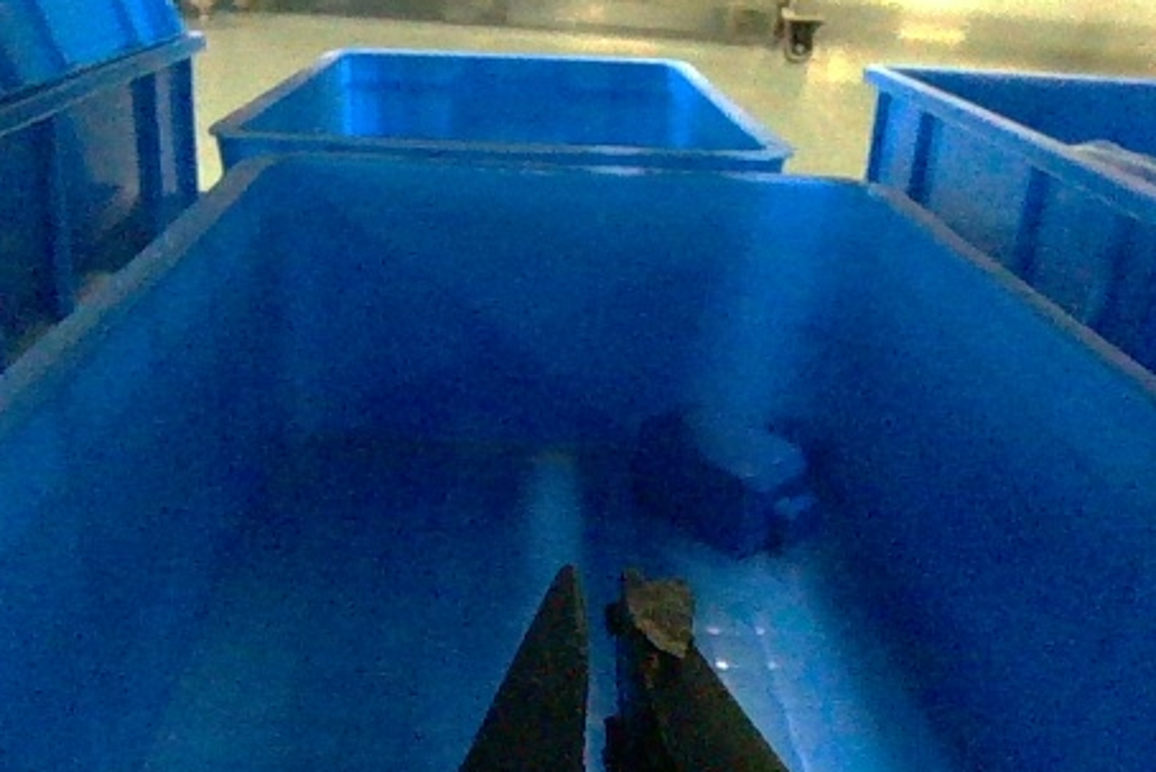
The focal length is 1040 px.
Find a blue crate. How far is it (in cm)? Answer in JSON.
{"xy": [411, 105], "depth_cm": 94.3}
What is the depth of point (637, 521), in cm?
50.6
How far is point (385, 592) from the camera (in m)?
0.450
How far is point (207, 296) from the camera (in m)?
0.398
